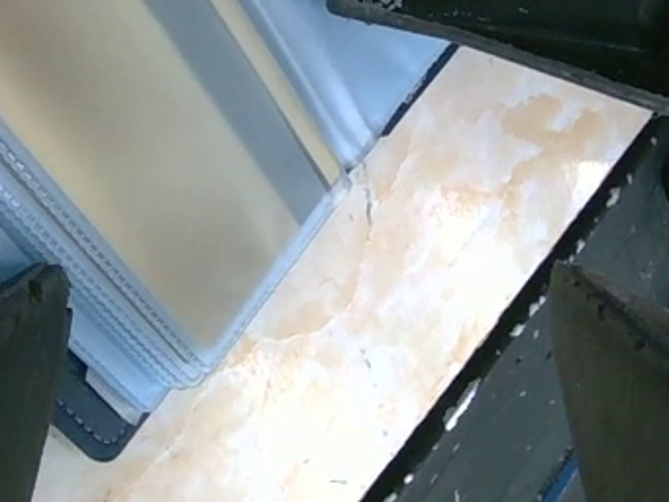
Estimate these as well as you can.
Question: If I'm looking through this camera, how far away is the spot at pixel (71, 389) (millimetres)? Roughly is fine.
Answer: 164

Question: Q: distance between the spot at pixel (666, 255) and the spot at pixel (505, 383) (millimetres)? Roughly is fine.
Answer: 100

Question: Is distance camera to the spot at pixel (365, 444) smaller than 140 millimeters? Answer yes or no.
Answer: no

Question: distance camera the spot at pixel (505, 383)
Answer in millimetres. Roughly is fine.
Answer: 270

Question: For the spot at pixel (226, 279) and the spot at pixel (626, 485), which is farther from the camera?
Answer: spot at pixel (226, 279)

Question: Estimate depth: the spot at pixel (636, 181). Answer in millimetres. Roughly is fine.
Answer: 304

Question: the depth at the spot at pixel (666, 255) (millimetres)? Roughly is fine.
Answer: 326

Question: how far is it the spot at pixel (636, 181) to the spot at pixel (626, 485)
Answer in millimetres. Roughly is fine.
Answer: 206

